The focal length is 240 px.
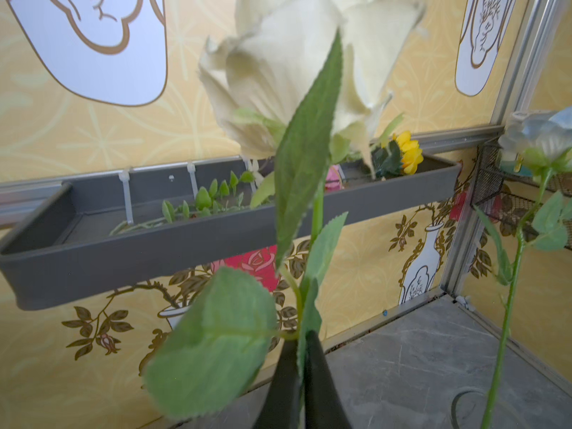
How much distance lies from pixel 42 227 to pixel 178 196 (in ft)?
0.353

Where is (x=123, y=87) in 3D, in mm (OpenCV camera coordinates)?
(-164, -121, 248)

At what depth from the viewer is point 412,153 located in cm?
28.4

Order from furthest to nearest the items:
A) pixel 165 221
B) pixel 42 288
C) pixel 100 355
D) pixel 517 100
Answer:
pixel 517 100
pixel 100 355
pixel 165 221
pixel 42 288

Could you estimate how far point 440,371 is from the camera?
0.466m

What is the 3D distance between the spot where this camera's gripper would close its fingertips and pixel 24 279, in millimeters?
156

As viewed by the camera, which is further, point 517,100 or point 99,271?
point 517,100

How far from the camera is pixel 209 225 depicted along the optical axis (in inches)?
6.64

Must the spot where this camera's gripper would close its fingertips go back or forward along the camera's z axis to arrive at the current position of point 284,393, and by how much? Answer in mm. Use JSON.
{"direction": "back", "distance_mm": 31}

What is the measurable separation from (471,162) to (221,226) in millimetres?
587

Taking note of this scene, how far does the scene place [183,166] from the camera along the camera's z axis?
0.873ft

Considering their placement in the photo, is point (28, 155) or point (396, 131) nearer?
point (28, 155)

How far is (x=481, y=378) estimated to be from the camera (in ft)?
1.481

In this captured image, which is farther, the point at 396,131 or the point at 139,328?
the point at 396,131

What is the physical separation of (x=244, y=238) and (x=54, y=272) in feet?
0.358

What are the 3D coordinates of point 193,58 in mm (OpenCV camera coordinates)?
(-99, -158, 260)

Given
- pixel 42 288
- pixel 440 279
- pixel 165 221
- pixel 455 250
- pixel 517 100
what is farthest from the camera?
pixel 440 279

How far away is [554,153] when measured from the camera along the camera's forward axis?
0.231 m

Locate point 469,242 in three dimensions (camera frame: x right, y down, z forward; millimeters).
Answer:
(475, 68, 597)

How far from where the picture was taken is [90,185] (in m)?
0.240

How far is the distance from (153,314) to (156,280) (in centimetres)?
5.6

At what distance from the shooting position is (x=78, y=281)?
0.496 feet

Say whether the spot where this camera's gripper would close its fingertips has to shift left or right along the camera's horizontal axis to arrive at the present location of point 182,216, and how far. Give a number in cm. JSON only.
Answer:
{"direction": "left", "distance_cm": 8.8}

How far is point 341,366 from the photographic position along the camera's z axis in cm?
48.7

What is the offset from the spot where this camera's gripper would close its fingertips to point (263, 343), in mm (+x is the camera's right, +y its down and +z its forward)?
(-12, -8, -15)

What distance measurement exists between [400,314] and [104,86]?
0.687 m

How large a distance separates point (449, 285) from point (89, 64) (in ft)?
2.781
